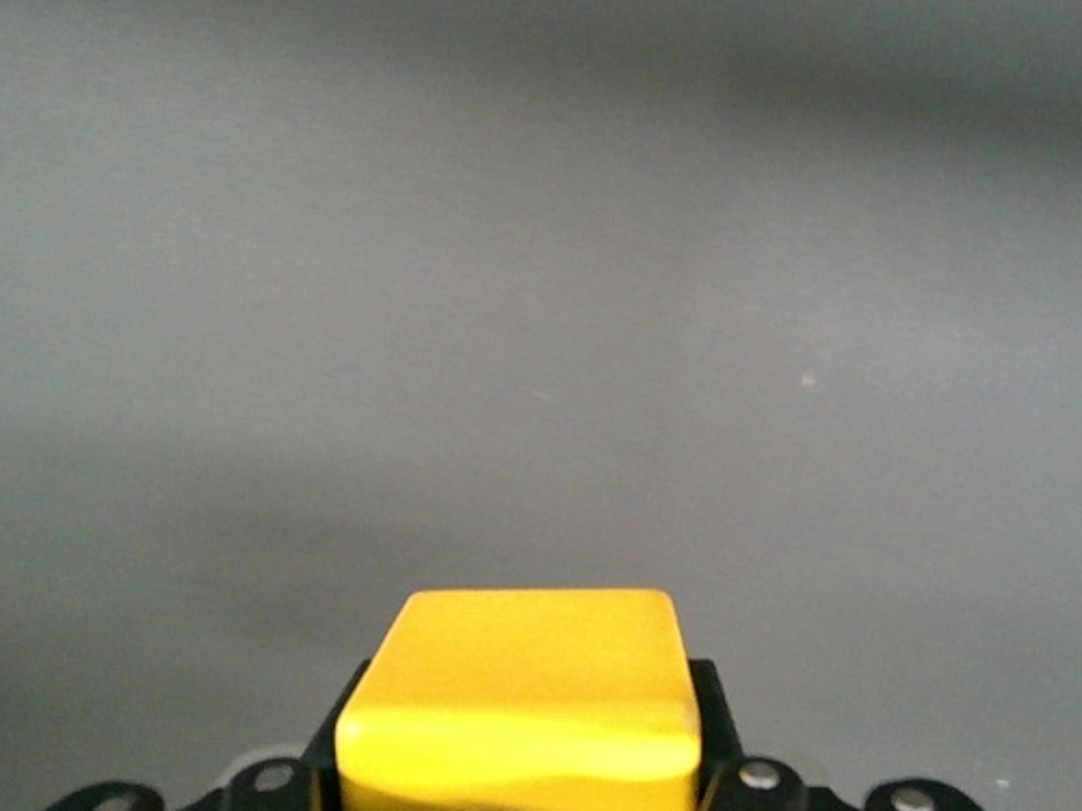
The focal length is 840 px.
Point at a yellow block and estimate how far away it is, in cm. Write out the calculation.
Location: (518, 729)
Opposite edges: (338, 761), (697, 761)
Size in pixels = 697 - 338 = 359 px
Physical size ≈ 5.1 cm
Distance from the camera = focal length · physical size / size in pixels = 840 · 5.1 / 359 = 11.9 cm
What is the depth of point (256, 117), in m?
0.393
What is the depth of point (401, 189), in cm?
39.6
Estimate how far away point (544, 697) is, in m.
0.122
